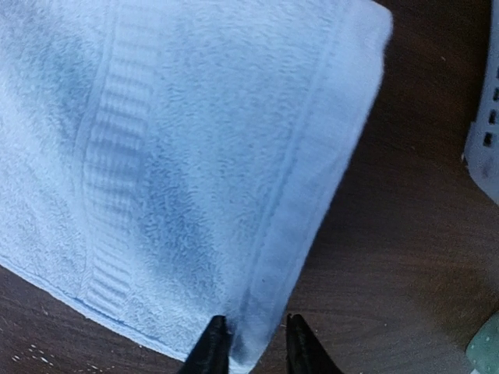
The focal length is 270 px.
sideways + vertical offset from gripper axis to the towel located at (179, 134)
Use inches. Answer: left 1.1 in, up 2.7 in
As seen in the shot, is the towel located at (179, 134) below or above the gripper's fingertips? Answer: above
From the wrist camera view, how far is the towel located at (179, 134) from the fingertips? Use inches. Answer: approx. 3.0 in
